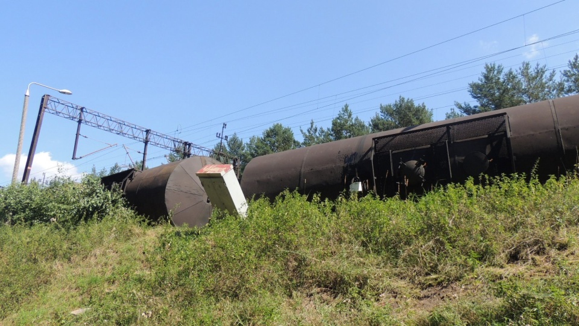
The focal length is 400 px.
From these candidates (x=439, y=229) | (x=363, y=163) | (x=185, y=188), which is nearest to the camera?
(x=439, y=229)

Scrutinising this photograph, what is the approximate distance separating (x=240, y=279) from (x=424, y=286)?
2.61m

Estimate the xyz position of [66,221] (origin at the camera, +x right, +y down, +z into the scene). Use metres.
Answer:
(-7.28, 1.90, 12.99)

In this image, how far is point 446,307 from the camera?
13.6 ft

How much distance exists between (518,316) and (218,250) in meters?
4.45

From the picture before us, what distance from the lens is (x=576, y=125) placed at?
24.0 feet

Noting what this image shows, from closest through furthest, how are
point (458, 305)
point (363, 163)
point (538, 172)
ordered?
point (458, 305)
point (538, 172)
point (363, 163)

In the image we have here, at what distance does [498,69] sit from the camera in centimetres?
3244

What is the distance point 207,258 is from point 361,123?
34.7 m

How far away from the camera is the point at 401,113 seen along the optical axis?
38281 millimetres

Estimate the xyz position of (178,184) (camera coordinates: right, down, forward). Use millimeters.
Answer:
(-3525, 682, 12664)

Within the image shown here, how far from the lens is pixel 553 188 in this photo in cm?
622

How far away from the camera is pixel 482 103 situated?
3212 centimetres

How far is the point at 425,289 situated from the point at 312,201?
4.06 metres

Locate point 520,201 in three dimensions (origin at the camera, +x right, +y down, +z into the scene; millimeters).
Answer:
(3422, 567, 5883)

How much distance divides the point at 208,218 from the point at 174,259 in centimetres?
639

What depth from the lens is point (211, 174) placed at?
9.80m

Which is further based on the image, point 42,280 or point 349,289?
point 42,280

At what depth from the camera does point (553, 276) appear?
161 inches

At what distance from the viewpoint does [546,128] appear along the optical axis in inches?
300

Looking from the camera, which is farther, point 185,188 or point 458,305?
point 185,188

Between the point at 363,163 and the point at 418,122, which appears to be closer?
the point at 363,163

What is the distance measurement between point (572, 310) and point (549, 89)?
1367 inches
